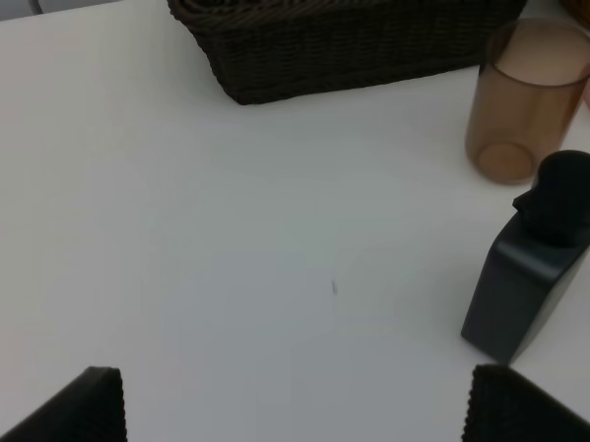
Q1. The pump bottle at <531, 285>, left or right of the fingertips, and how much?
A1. 11.5 cm to the right

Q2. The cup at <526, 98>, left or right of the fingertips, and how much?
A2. 14.6 cm to the right

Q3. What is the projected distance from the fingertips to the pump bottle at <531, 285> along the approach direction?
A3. about 14.9 cm

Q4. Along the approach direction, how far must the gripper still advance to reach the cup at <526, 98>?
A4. about 26.4 cm

